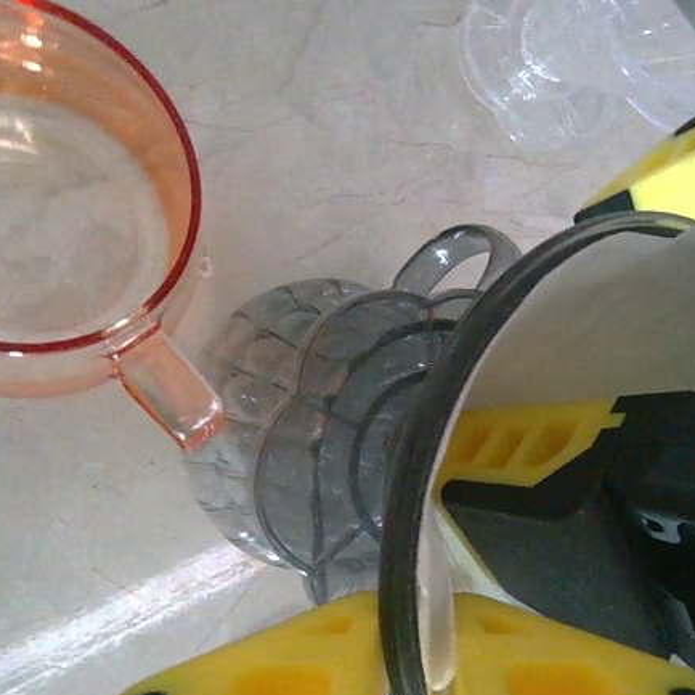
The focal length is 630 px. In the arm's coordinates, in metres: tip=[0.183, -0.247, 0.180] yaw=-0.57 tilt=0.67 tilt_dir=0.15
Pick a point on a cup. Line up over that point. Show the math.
Cup: pixel (52, 241)
Spot straight below the gripper: (267, 526)
Gap right in the image ≈ -0.043 m
Gap up in the image ≈ 0.080 m
Image right, in the arm's axes = (cos(yaw), sin(yaw)) = (cos(-0.57), sin(-0.57)) = (0.842, -0.540)
Image up, in the arm's axes = (-sin(yaw), cos(yaw)) = (0.540, 0.842)
Move = gap right × image right + gap up × image up = -0.043 × (0.842, -0.540) + 0.080 × (0.540, 0.842) = (0.007, 0.091) m
Target = tip + move = (0.183, -0.247) + (0.007, 0.091) = (0.190, -0.156) m
Distance to move = √(0.007² + 0.091²) = 0.091 m
Lined up to begin with (within 0.02 m)? 0.091 ≥ 0.02, so no
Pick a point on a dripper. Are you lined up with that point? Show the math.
Dripper: pixel (308, 466)
Spot straight below the gripper: (267, 526)
Gap right in the image ≈ 0.009 m
Gap up in the image ≈ 0.014 m
Image right, in the arm's axes = (cos(yaw), sin(yaw)) = (cos(-0.57), sin(-0.57)) = (0.842, -0.540)
Image up, in the arm's axes = (-sin(yaw), cos(yaw)) = (0.540, 0.842)
Move = gap right × image right + gap up × image up = 0.009 × (0.842, -0.540) + 0.014 × (0.540, 0.842) = (0.015, 0.007) m
Target = tip + move = (0.183, -0.247) + (0.015, 0.007) = (0.198, -0.240) m
Distance to move = √(0.015² + 0.007²) = 0.017 m
Lined up (within 0.02 m)? 0.017 < 0.02, so yes
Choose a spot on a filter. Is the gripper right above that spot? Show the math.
Filter: pixel (629, 320)
Spot straight below the gripper: (267, 526)
Gap right in the image ≈ 0.049 m
Gap up in the image ≈ 0.047 m
Image right, in the arm's axes = (cos(yaw), sin(yaw)) = (cos(-0.57), sin(-0.57)) = (0.842, -0.540)
Image up, in the arm's axes = (-sin(yaw), cos(yaw)) = (0.540, 0.842)
Move = gap right × image right + gap up × image up = 0.049 × (0.842, -0.540) + 0.047 × (0.540, 0.842) = (0.067, 0.013) m
Target = tip + move = (0.183, -0.247) + (0.067, 0.013) = (0.250, -0.234) m
Distance to move = √(0.067² + 0.013²) = 0.068 m
Lined up (within 0.02 m)? 0.068 ≥ 0.02, so no
